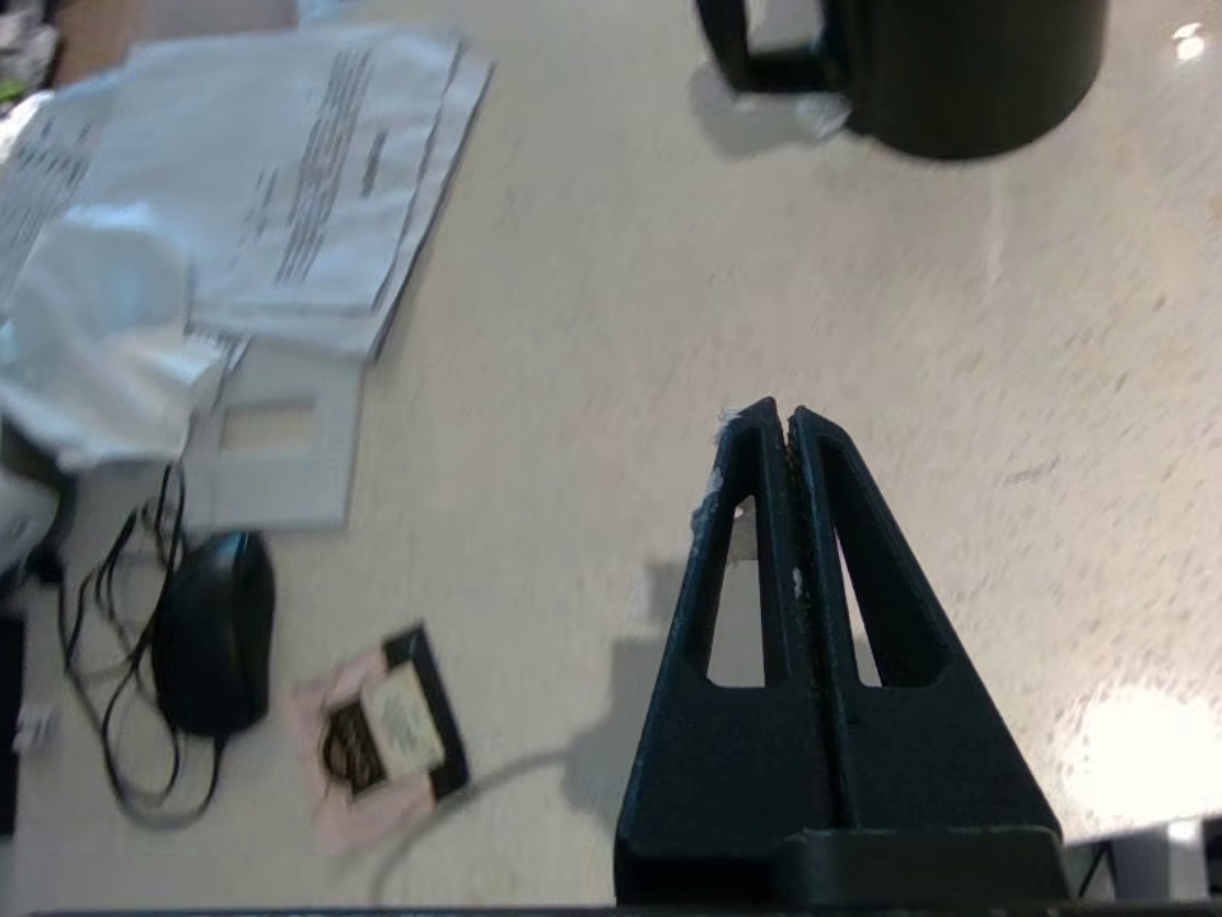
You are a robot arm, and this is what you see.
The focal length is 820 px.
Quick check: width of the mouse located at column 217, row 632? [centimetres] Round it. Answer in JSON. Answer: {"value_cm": 7}
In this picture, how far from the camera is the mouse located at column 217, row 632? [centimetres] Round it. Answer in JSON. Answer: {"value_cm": 46}
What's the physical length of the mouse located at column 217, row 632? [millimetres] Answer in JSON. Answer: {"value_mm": 117}
